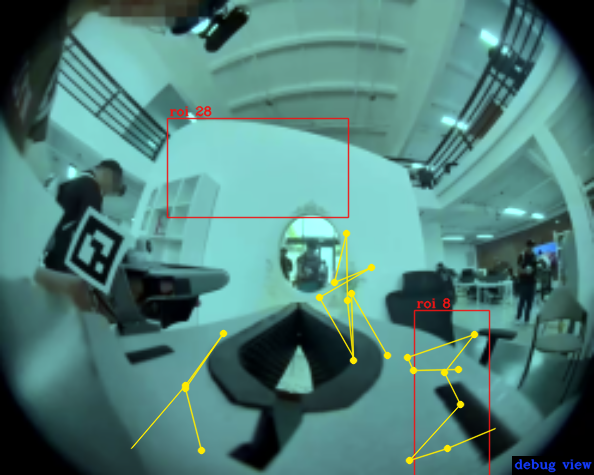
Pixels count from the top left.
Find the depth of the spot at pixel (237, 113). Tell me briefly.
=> It's about 4.04 m away.
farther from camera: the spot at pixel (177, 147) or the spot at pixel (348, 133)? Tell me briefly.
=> The spot at pixel (348, 133) is the more distant one.
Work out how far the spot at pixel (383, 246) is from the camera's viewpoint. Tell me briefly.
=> 0.94 m.
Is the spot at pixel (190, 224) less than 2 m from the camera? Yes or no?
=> Yes
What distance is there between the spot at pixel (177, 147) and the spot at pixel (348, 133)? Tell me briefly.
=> It's about 5.47 m.
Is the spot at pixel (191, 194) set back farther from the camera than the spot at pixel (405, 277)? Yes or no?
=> Yes
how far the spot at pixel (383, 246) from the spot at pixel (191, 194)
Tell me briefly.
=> Approximately 1.80 m.
